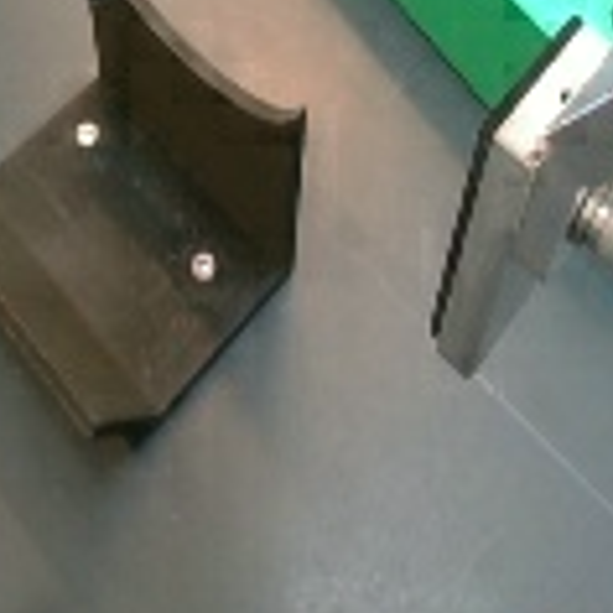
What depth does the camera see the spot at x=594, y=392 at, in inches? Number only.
13.1

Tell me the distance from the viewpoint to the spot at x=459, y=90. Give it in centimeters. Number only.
39.6

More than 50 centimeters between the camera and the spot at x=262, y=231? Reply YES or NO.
NO

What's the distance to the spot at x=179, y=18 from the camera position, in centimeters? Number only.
40.4

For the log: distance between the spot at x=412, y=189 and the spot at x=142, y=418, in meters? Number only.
0.147

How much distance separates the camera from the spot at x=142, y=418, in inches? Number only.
11.8

